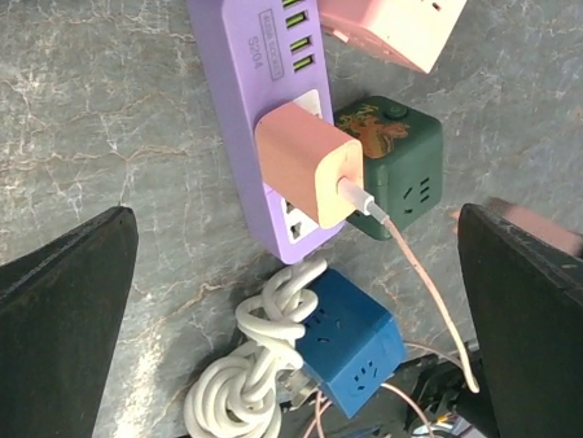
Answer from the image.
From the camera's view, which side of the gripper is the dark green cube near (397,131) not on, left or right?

left

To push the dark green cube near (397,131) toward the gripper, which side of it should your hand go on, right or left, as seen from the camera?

right

